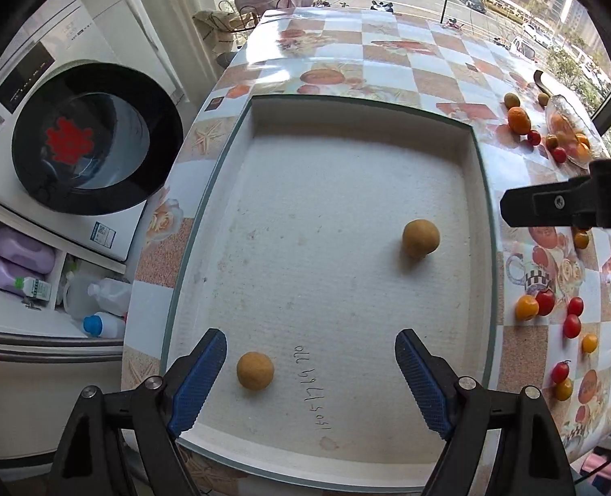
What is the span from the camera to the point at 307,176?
0.661 ft

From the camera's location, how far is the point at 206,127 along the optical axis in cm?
24.3

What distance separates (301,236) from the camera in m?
0.184

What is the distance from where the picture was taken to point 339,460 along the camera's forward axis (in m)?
0.127

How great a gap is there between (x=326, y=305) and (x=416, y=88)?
27.1 centimetres

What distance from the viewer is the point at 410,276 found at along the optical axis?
0.546 feet

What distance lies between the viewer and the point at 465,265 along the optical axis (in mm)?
166

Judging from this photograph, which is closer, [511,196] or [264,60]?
[511,196]

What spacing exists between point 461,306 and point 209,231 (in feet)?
0.658

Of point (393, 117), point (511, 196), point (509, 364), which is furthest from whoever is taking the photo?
point (393, 117)

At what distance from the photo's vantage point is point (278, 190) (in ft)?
0.655

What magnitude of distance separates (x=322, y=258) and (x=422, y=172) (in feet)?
0.386

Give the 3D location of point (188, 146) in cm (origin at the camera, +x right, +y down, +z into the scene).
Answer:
(-12.8, -11.2, 23.7)

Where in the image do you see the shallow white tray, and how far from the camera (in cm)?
(476, 166), 16.6 cm

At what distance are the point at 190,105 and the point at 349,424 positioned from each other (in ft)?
4.633

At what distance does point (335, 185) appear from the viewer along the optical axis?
7.69 inches

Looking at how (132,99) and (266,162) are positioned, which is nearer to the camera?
(266,162)

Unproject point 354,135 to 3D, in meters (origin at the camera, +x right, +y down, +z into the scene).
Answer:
(0.045, -0.104, 0.212)
